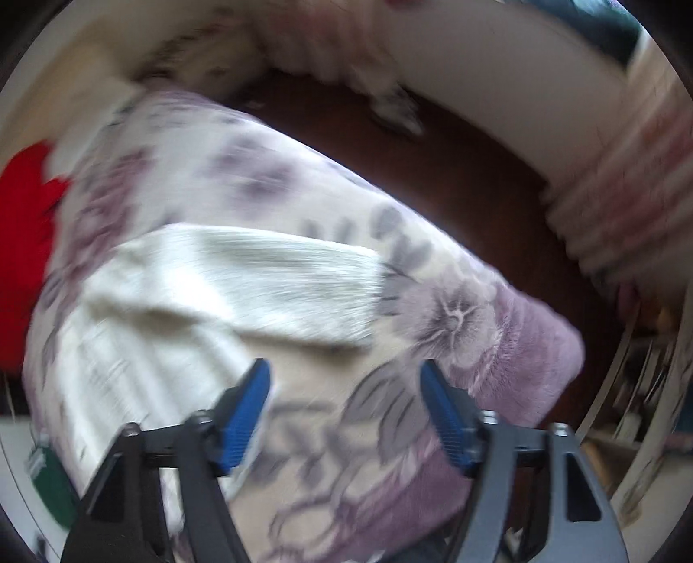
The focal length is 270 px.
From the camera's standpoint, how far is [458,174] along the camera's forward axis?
2.480 ft

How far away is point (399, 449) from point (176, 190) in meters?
0.424

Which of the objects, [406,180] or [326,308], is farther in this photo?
[406,180]

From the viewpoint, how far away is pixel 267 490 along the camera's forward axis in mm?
194

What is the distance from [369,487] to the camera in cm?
19.2

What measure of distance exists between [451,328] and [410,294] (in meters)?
0.050

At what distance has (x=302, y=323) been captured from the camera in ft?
0.739

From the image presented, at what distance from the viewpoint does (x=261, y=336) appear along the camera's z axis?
228 mm

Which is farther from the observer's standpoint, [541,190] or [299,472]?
[541,190]

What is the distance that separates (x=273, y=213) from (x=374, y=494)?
0.991 feet

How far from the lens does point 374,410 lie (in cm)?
21.3

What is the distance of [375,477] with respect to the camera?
0.195 m

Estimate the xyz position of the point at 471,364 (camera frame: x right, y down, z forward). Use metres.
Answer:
(0.118, 0.065, 0.219)

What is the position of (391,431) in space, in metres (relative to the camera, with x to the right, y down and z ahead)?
(0.042, 0.119, 0.207)

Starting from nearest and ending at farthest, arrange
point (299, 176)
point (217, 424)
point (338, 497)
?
point (217, 424), point (338, 497), point (299, 176)

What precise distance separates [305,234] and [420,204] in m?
0.576

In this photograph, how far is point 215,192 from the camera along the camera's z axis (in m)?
0.300
